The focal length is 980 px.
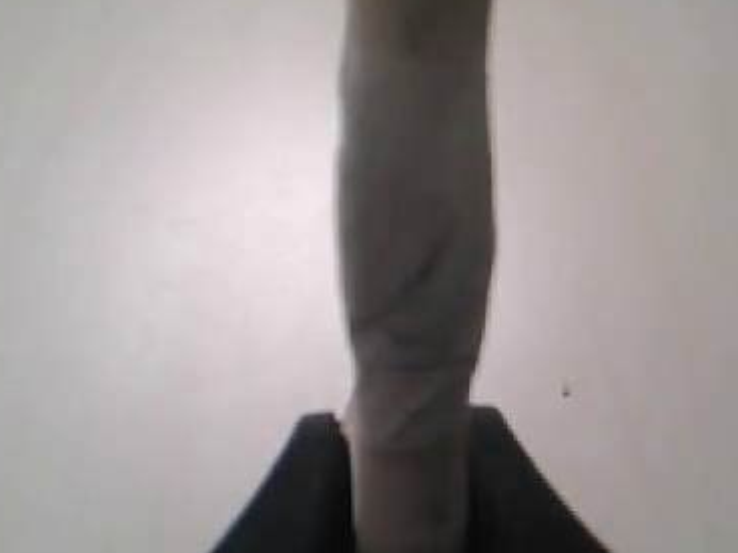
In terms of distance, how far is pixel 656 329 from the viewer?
38.5 centimetres

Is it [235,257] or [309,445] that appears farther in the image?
[235,257]

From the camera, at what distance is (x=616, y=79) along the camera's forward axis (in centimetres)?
53.6

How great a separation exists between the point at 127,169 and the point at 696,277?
0.792ft

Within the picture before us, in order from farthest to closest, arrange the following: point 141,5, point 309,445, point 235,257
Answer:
point 141,5 → point 235,257 → point 309,445

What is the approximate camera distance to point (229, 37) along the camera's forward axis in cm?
50.2

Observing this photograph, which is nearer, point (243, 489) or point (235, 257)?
point (243, 489)

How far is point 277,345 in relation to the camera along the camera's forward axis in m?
0.345

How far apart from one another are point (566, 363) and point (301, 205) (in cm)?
12.5

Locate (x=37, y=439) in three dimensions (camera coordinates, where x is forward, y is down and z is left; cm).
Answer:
(30.2, 4.9, 9.9)

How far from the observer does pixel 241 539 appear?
0.292 ft

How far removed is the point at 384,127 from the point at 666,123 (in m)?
0.463

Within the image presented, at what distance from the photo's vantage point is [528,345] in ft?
1.203

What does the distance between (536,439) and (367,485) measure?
9.75 inches

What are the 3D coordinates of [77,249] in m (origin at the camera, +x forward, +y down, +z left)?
(0.367, -0.010, 0.108)

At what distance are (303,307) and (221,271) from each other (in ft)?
0.114

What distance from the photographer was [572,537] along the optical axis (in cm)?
8.7

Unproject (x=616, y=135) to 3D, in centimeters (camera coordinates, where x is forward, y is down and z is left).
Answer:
(49.2, -7.1, -12.5)

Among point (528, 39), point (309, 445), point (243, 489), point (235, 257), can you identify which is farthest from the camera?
point (528, 39)

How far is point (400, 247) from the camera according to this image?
0.269 feet

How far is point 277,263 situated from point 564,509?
0.954 feet

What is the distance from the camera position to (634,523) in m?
0.315
